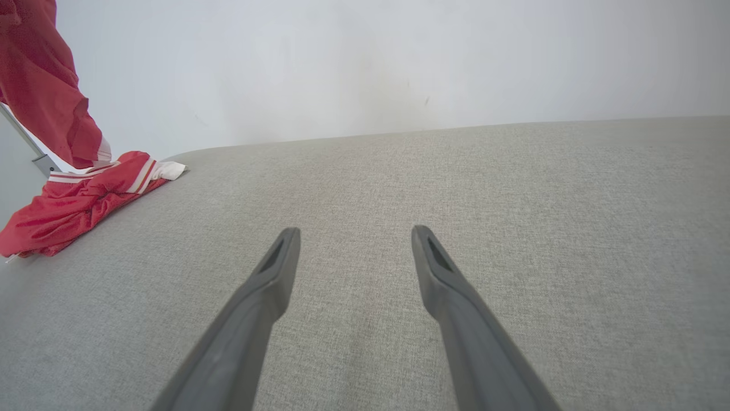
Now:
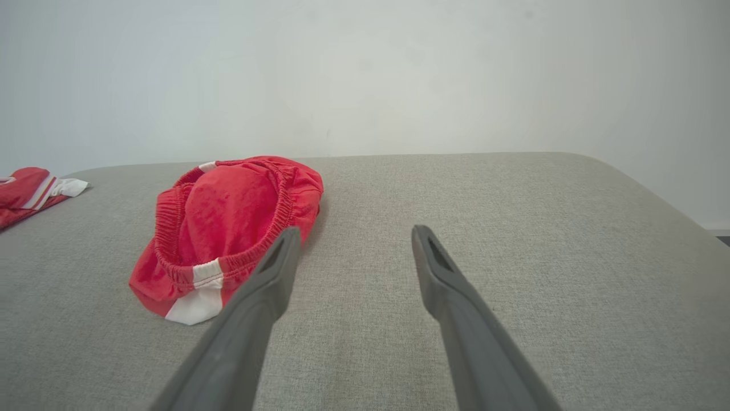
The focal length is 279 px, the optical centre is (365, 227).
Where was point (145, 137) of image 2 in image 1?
[234, 118]
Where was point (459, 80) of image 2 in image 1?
[610, 21]
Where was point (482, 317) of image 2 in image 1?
on the gripper
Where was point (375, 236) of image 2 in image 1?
[546, 237]
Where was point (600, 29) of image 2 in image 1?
out of view
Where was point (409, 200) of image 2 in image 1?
[581, 183]
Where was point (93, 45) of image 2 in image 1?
[183, 24]
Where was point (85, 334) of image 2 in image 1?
[188, 346]
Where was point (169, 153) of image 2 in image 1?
[257, 134]
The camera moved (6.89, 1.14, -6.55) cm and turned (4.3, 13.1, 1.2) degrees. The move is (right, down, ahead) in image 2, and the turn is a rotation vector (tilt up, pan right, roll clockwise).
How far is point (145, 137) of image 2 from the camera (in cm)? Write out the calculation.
Match in image 1: (234, 118)
Lens distortion: small
Without the rotation = (234, 118) rotated by (-4.3, -13.1, -1.2) degrees = (148, 131)
Shift in y = 131 - 137 = -6 px, too small to triangulate
Estimated depth ~ 67.2 cm
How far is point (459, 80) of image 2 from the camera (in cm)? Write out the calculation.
Match in image 1: (610, 21)
Lens distortion: too large to triangulate
Estimated depth ~ 53.7 cm
